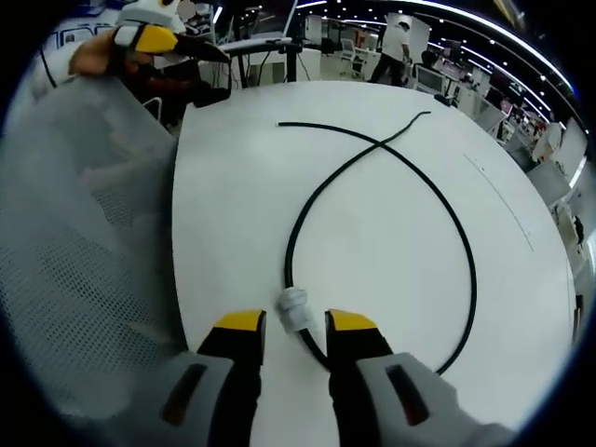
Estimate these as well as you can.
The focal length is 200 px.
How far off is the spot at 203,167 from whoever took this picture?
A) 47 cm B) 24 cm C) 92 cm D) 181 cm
B
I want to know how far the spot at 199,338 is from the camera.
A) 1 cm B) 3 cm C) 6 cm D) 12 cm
D
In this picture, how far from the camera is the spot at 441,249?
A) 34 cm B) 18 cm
B
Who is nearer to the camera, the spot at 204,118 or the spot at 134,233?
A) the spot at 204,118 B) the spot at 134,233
B
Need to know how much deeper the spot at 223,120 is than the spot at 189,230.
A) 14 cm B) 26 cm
A
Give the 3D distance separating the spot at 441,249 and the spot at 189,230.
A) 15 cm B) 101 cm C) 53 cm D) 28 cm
D
